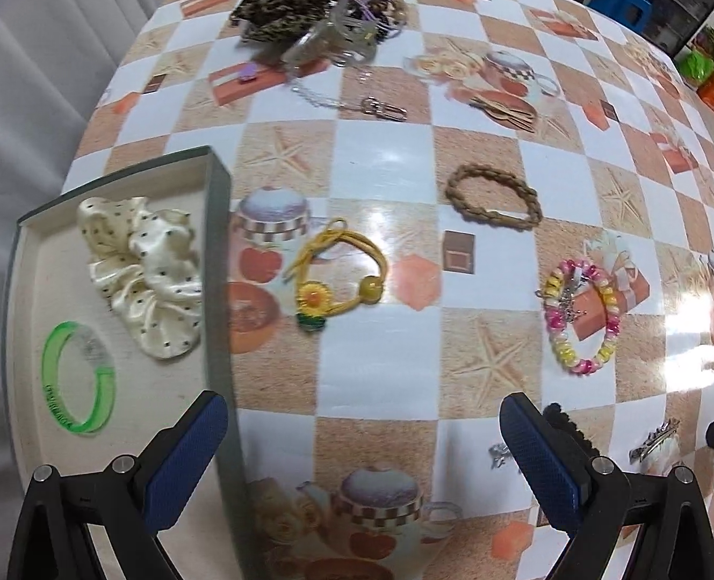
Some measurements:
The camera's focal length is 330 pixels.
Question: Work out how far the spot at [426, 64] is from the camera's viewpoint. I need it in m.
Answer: 0.226 meters

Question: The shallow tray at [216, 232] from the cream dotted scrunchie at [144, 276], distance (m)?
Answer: 0.048 meters

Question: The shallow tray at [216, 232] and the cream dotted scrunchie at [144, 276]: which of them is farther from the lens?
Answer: the shallow tray

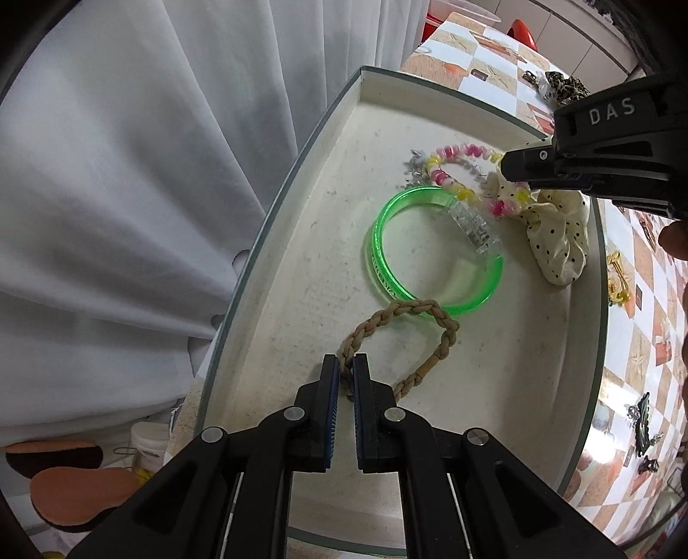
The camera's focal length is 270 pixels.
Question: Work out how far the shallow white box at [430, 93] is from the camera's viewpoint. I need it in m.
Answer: 0.153 meters

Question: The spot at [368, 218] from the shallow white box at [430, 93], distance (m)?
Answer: 0.121 meters

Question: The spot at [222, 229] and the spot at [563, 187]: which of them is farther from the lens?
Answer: the spot at [222, 229]

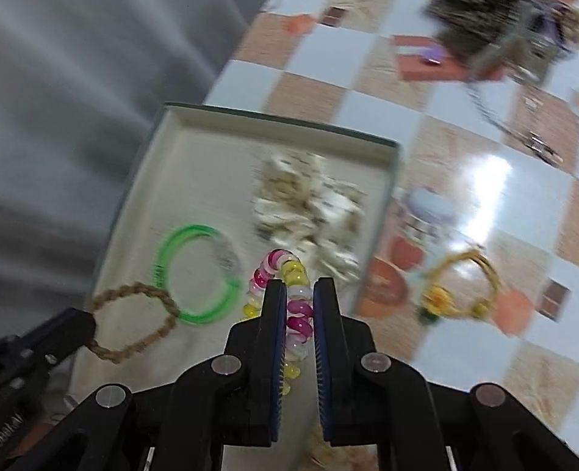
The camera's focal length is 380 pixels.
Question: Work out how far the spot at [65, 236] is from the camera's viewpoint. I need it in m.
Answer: 0.510 meters

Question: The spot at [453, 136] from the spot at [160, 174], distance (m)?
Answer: 0.258 meters

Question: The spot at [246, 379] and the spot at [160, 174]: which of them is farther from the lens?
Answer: the spot at [160, 174]

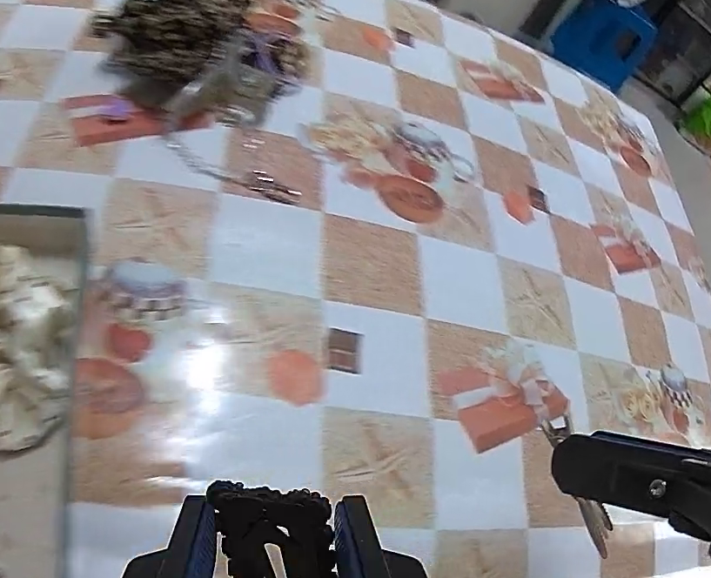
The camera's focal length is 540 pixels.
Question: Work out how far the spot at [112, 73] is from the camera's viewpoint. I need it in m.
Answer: 0.346 meters

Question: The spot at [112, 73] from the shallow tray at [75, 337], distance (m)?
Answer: 0.230 meters

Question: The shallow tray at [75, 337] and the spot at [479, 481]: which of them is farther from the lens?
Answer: the spot at [479, 481]

